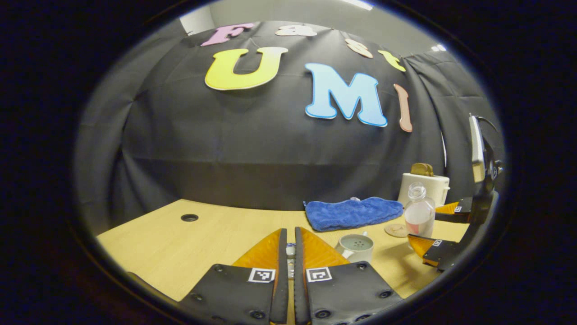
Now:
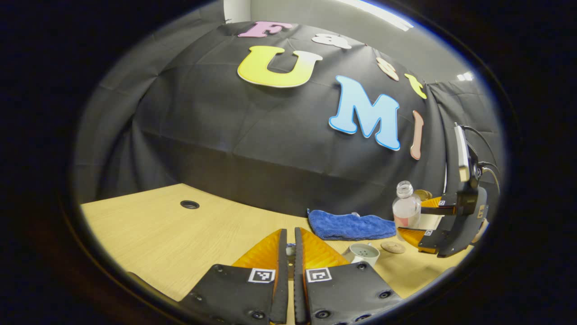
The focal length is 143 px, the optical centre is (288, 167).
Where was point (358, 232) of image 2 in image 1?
[358, 218]
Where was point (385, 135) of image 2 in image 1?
[368, 113]
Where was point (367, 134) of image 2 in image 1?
[348, 116]
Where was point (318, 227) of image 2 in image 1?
[315, 219]
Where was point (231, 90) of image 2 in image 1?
[203, 100]
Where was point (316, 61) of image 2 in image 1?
[282, 54]
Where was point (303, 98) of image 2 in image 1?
[276, 93]
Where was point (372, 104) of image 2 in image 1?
[348, 84]
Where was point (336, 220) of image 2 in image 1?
[333, 209]
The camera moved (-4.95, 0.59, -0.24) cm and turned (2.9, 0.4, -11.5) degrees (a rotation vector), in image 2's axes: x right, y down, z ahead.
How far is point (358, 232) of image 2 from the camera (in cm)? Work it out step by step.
In image 1: (358, 218)
Lens distortion: too large to triangulate
Estimated depth ≈ 36.8 cm
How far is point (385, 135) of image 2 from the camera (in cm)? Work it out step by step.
In image 1: (368, 113)
Lens distortion: too large to triangulate
Estimated depth ≈ 51.7 cm
